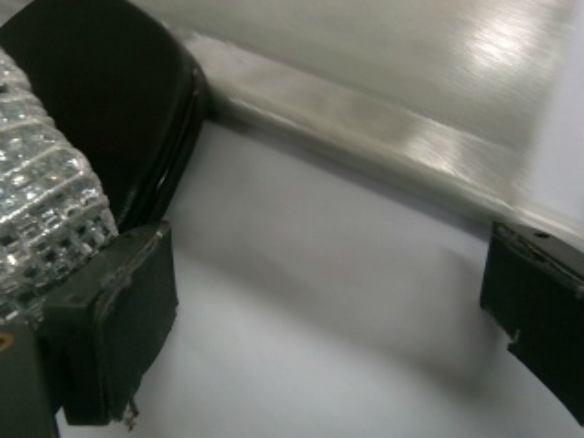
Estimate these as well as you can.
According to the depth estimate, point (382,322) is 0.10 meters from the camera.
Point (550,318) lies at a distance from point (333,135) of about 0.07 meters.
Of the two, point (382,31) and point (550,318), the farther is point (382,31).
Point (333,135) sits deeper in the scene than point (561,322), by 0.05 meters.
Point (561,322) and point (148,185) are 0.09 meters apart.
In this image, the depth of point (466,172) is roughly 0.12 meters.
